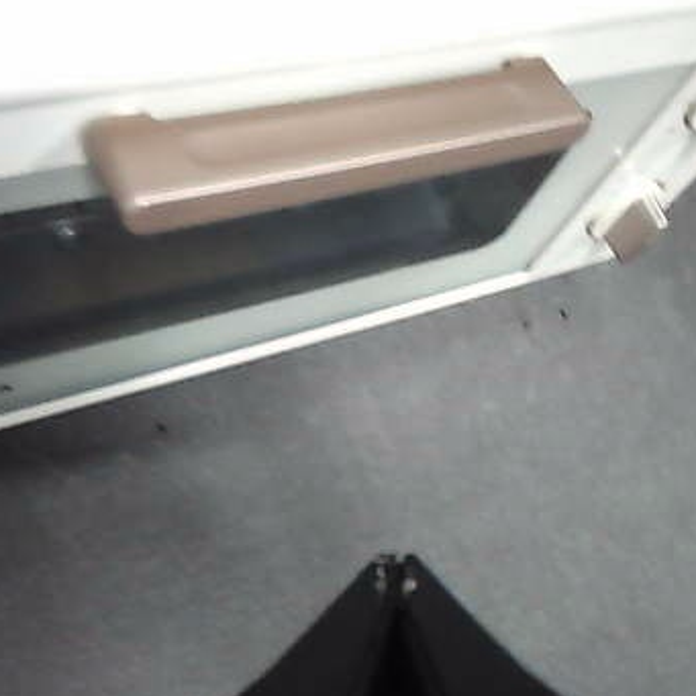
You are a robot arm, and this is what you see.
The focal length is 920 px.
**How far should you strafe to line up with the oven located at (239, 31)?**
3.7 cm to the left.

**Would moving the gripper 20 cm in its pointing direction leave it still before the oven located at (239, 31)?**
No.

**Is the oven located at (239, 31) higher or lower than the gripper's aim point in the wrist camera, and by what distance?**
7.5 cm up.

